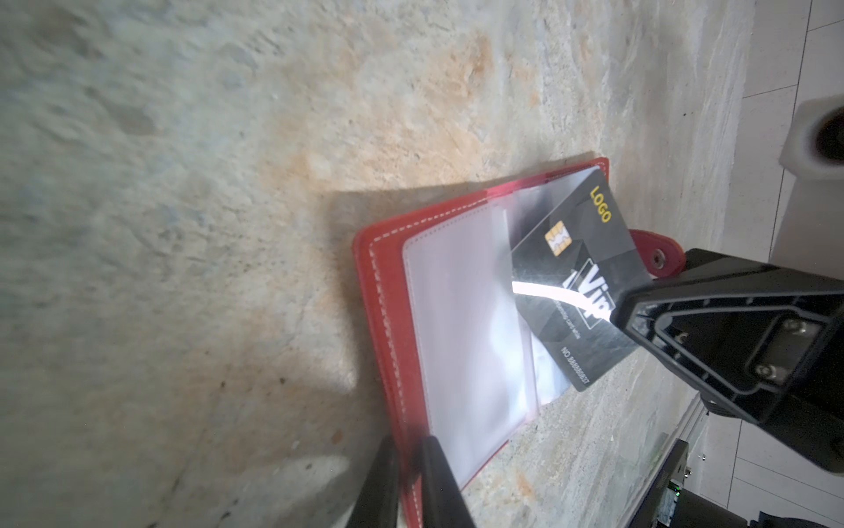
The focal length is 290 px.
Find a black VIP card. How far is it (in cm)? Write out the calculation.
Pixel: (578, 262)
Edges: (529, 325), (634, 245)
Size in pixels = sqrt((634 - 529)^2 + (325 - 245)^2) = 132 px
Physical size ≈ 6.0 cm
Distance from the camera = focal length * physical size / size in pixels = 290 * 6.0 / 132 = 13.2 cm
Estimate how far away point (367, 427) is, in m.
0.088
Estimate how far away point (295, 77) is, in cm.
6.6
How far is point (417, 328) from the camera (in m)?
0.094
